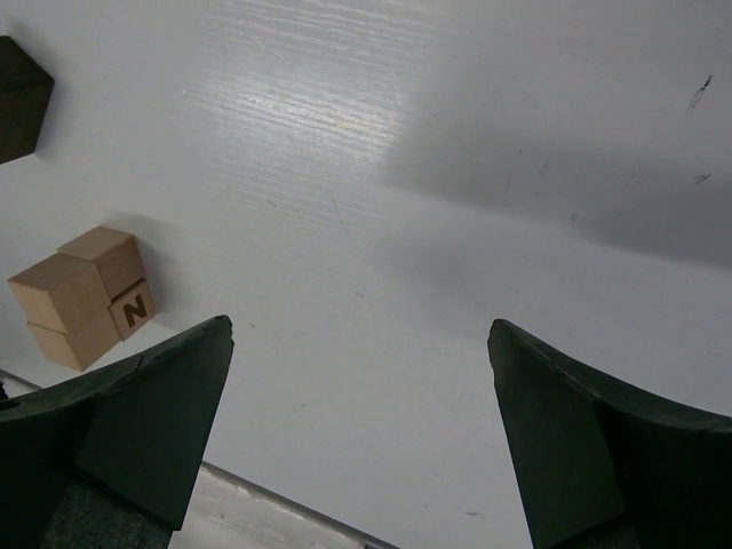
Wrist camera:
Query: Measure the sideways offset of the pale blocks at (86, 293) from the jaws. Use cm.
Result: left by 15
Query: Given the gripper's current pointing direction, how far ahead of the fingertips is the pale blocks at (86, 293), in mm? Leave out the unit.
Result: 66
